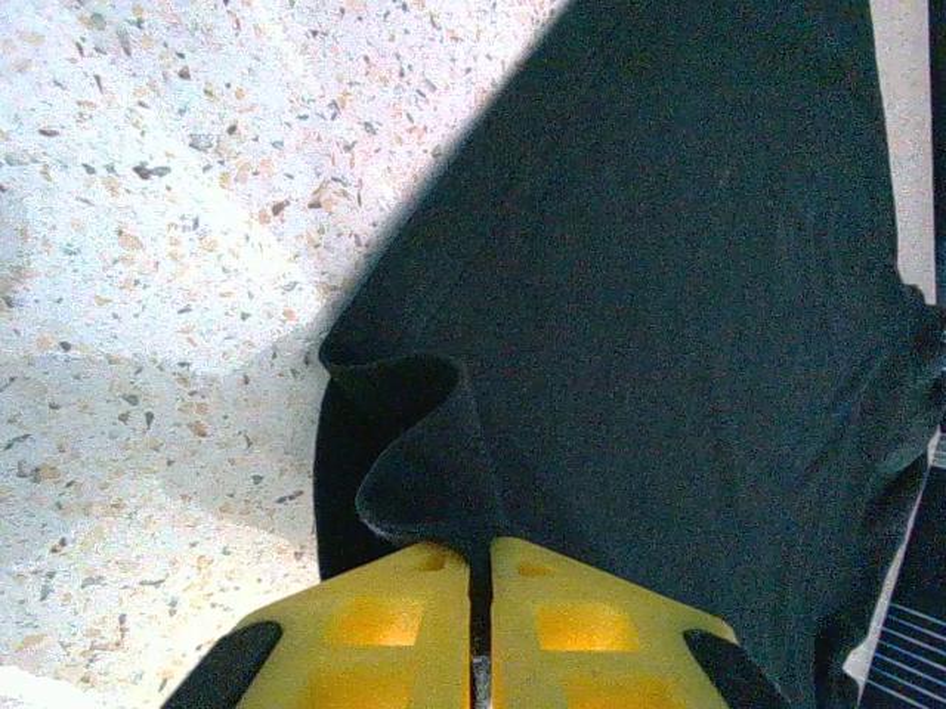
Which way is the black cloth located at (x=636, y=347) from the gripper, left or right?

Right.

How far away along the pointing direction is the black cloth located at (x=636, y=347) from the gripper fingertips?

~14.2 centimetres.

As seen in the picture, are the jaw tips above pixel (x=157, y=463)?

No.

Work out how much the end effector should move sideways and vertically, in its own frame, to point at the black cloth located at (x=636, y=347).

6.2 centimetres to the right, 3.1 centimetres down.

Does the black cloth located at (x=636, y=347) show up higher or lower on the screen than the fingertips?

Higher.

